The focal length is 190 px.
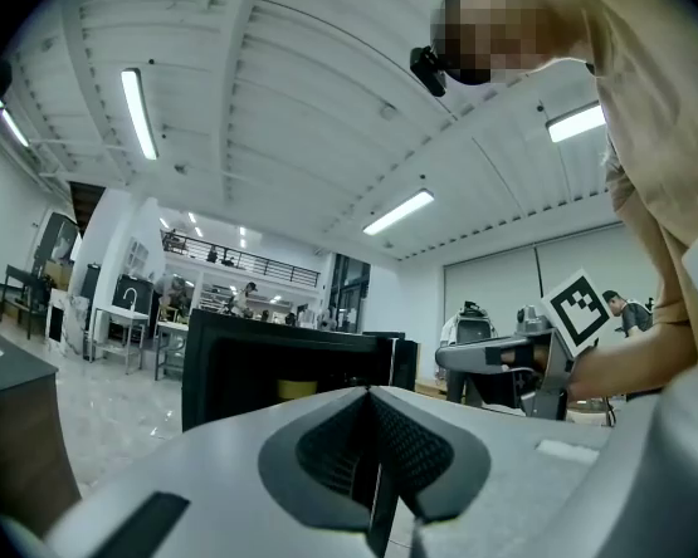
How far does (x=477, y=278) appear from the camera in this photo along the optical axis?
3.20 meters

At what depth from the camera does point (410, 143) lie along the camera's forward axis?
1885 millimetres

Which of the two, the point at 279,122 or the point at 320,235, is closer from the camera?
the point at 279,122

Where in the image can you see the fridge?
(281,370)

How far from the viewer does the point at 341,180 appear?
267.3 centimetres

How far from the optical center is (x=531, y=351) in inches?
5.28

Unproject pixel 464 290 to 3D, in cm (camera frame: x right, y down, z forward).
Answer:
(231.0, 22.5, 336.9)

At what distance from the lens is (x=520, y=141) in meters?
1.34

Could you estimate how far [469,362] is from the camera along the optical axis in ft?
0.53

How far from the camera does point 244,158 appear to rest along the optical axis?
237.7 cm

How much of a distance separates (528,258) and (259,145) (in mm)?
4509

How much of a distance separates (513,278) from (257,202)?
4.91 meters

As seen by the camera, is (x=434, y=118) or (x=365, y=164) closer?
(x=434, y=118)

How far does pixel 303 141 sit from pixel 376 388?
108.04 inches

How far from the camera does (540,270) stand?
87.88 inches

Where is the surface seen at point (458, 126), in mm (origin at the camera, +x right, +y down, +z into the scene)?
(1064, -1578, 1441)

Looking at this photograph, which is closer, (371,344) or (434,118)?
(371,344)

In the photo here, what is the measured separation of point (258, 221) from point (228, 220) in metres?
0.73
